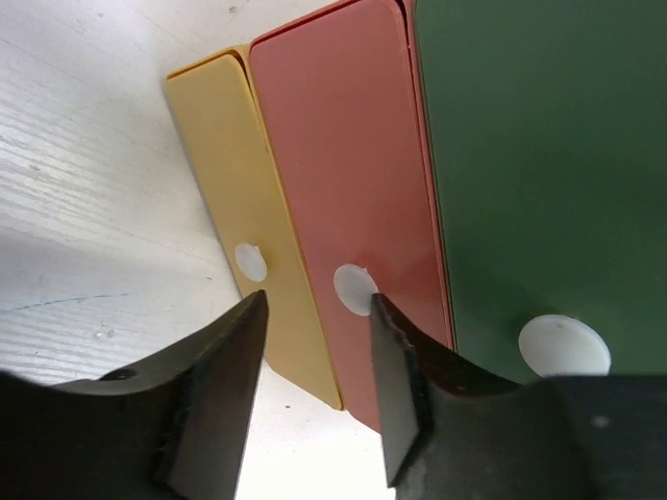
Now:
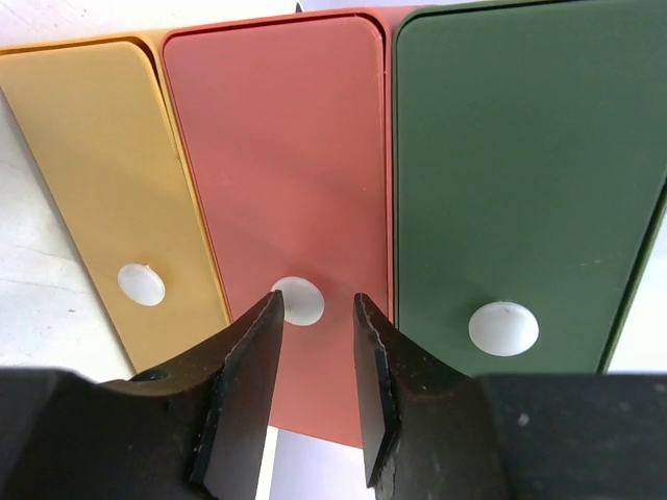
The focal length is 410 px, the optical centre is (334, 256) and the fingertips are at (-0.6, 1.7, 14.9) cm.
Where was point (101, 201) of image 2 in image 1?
[226, 189]
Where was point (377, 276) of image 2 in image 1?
[430, 272]
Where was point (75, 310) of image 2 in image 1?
[212, 279]
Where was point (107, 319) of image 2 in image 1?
[237, 289]
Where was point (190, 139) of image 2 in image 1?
[273, 133]
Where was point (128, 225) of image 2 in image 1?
[242, 210]
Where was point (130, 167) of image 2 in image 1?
[239, 160]
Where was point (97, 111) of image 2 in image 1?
[217, 115]
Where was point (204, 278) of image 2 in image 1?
[294, 261]
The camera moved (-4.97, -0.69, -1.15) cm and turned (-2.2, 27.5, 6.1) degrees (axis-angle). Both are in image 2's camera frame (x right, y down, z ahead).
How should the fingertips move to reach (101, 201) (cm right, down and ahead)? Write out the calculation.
In image 1: (226, 189)
Lens distortion: small
With the camera's turn undone = (226, 189) rotated by (2.2, -27.5, -6.1) degrees = (-51, 177)
Shift in x = -51 - 101 = -152 px
Pixels from centre = -51 - 334 = -385 px
Depth = (focal length * move right - pixels from centre * move ahead) / shift = (410 * (-4.97) - (-385) * (-1.15)) / (-152) = (-2037.7 - 442.75) / (-152) = -2480.45 / (-152) = 16.3 cm
Right of the camera = (x - centre x) * depth / focal length = (101 - 334) * 16.3 / 410 = -9.3 cm
Down from the camera = (y - centre y) * depth / focal length = (201 - 256) * 16.3 / 410 = -2.2 cm
From the fingertips = (right, down, depth) - fingertips = (-9.3, -2.2, 16.3) - (-0.6, 1.7, 14.9) = (-8.7, -3.9, 1.4) cm
Would closing now pinch that exact spot? no
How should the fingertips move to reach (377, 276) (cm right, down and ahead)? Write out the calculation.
In image 1: (430, 272)
Lens distortion: small
With the camera's turn undone = (430, 272) rotated by (2.2, -27.5, -6.1) degrees = (230, 256)
Shift in x = 230 - 377 = -147 px
Pixels from centre = 230 - 334 = -104 px
Depth = (focal length * move right - pixels from centre * move ahead) / shift = (410 * (-4.97) - (-104) * (-1.15)) / (-147) = (-2037.7 - 119.6) / (-147) = -2157.3 / (-147) = 14.7 cm
Right of the camera = (x - centre x) * depth / focal length = (377 - 334) * 14.7 / 410 = 1.5 cm
Down from the camera = (y - centre y) * depth / focal length = (276 - 256) * 14.7 / 410 = 0.7 cm
From the fingertips = (right, down, depth) - fingertips = (1.5, 0.7, 14.7) - (-0.6, 1.7, 14.9) = (2.1, -1.0, -0.2) cm
Would closing now pinch that exact spot? maybe
